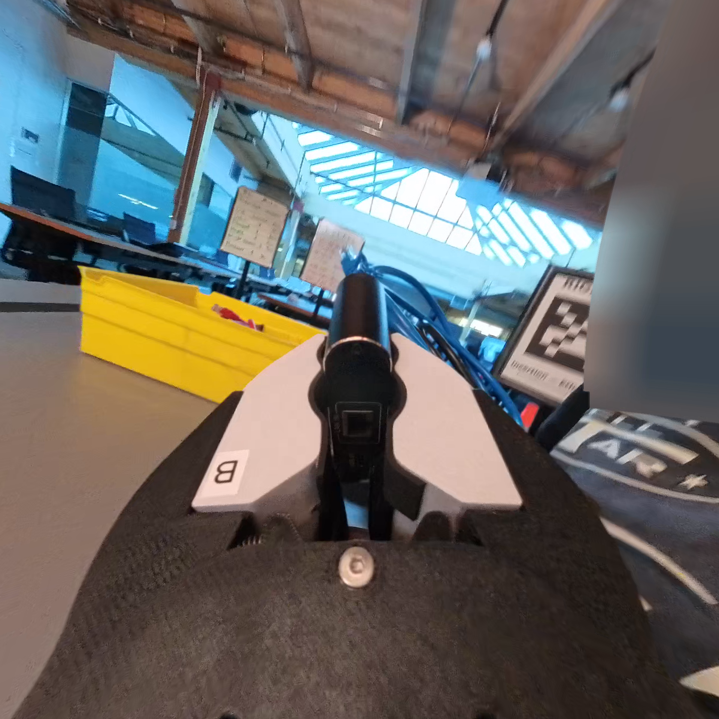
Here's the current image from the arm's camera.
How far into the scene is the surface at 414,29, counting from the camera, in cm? approximately 249.1 cm
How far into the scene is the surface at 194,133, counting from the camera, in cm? approximately 391.5 cm
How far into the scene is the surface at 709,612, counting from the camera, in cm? approximately 12.4 cm
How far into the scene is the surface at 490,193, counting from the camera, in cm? approximately 342.4 cm
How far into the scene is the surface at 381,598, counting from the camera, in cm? approximately 4.6 cm
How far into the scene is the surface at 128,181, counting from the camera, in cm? approximately 460.7 cm
